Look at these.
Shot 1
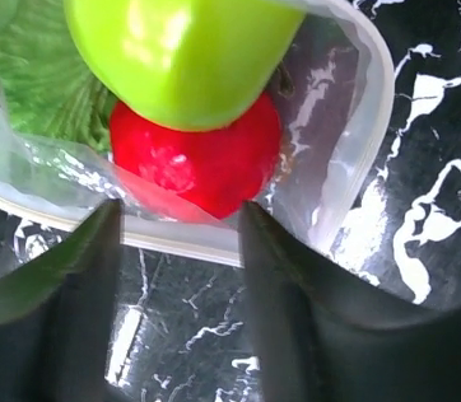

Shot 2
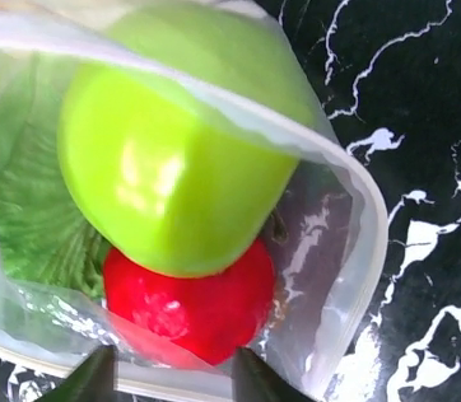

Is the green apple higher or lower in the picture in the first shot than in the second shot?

Higher

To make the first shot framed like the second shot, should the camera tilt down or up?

Up

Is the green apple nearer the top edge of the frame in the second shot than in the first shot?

No

